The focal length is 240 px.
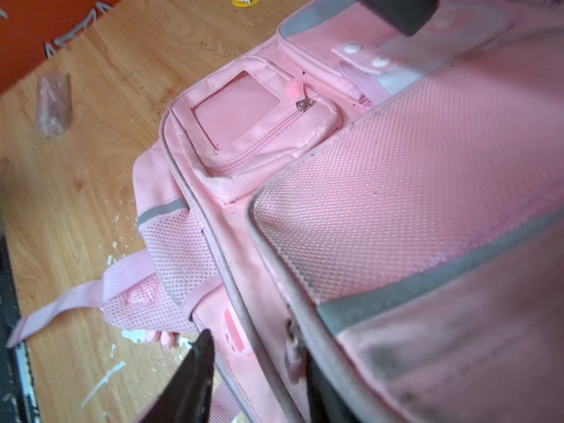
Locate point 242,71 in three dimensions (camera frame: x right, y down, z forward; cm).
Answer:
(-4.2, -13.6, 23.8)

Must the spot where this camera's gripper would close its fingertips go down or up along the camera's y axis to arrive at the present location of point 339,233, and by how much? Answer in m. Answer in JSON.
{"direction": "up", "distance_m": 0.038}

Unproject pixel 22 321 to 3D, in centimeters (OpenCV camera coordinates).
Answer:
(-28.9, 11.5, 24.1)

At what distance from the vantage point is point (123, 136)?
315mm

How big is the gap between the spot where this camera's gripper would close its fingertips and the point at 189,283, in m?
0.066

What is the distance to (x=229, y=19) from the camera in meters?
0.366

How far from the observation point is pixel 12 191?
0.314 meters

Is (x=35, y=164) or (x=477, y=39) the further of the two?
(x=35, y=164)

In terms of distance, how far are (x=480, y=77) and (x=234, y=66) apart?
201 mm

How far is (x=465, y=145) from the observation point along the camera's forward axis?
127 mm

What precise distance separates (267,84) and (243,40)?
0.583 feet

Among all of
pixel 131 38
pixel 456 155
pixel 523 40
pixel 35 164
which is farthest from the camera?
pixel 131 38

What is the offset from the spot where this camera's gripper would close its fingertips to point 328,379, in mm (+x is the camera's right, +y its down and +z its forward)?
(23, -1, -22)

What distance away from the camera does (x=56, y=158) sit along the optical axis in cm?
32.3

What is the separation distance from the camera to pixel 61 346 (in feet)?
0.737

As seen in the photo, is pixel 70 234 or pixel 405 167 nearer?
pixel 405 167

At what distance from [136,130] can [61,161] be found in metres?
0.126

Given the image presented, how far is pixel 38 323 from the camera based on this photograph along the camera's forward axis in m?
0.235

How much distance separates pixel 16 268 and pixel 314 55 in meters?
0.412

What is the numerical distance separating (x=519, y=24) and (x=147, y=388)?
0.384 metres

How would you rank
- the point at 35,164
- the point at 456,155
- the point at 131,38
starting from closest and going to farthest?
1. the point at 456,155
2. the point at 35,164
3. the point at 131,38

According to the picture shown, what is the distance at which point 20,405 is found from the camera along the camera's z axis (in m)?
0.213

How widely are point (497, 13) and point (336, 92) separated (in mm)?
120

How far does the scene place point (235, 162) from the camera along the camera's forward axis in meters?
0.189

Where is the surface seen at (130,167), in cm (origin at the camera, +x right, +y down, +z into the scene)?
(-19.9, -5.4, 29.2)

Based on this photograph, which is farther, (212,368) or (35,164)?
(35,164)

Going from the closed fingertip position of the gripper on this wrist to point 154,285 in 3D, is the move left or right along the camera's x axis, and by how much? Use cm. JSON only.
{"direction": "left", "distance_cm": 8.8}
